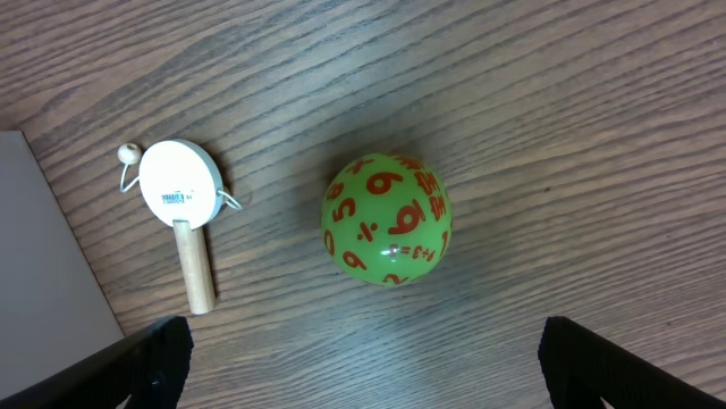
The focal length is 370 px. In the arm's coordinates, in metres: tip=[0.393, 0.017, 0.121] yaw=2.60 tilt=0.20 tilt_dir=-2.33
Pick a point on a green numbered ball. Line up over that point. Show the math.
Green numbered ball: at (387, 206)
Where the gripper would land: (353, 249)
Gap right in the picture ≈ 0.014 m
Gap up in the picture ≈ 0.019 m
Picture right, in the arm's axes = (cos(yaw), sin(yaw)) = (cos(2.60), sin(2.60)) = (-0.857, 0.516)
Picture up, in the arm's axes = (-sin(yaw), cos(yaw)) = (-0.516, -0.857)
Move = gap right × picture right + gap up × picture up = 0.014 × (-0.857, 0.516) + 0.019 × (-0.516, -0.857) = (-0.022, -0.009) m
New position = tip + move = (0.393, 0.017) + (-0.022, -0.009) = (0.371, 0.008) m
Length of the move = √((-0.022)² + (-0.009)²) = 0.024 m
Lined up before the move (within 0.02 m)? 0.024 ≥ 0.02, so no
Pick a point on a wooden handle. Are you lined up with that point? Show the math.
Wooden handle: at (190, 238)
Where the gripper would land: (353, 249)
Gap right in the picture ≈ -0.092 m
Gap up in the picture ≈ -0.011 m, after correcting for the viewing angle (in raw pixels, the point is above the landing spot)
Picture right, in the arm's axes = (cos(yaw), sin(yaw)) = (cos(2.60), sin(2.60)) = (-0.857, 0.516)
Picture up, in the arm's axes = (-sin(yaw), cos(yaw)) = (-0.516, -0.857)
Move = gap right × picture right + gap up × picture up = -0.092 × (-0.857, 0.516) + (-0.011) × (-0.516, -0.857) = (0.085, -0.038) m
New position = tip + move = (0.393, 0.017) + (0.085, -0.038) = (0.478, -0.021) m
Length of the move = √(0.085² + (-0.038)²) = 0.093 m
Lined up (within 0.02 m)? 0.093 ≥ 0.02, so no
